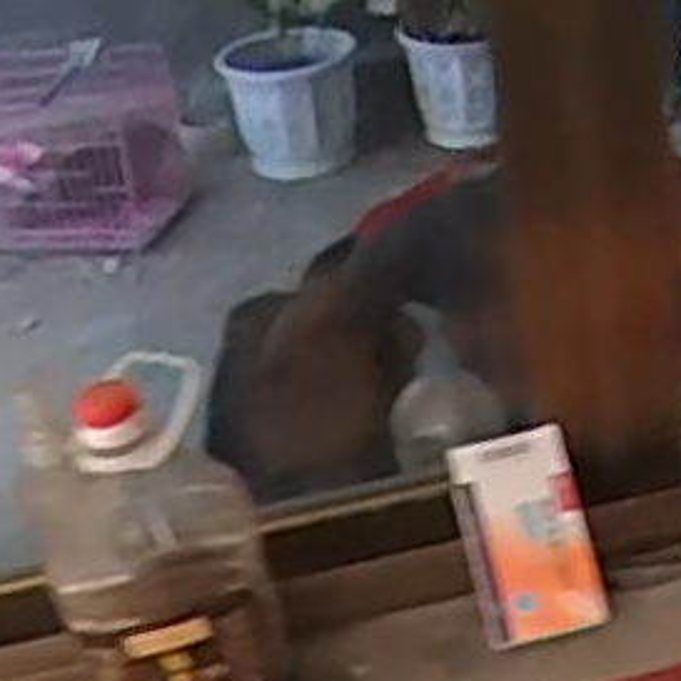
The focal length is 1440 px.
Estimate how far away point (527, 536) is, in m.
0.99
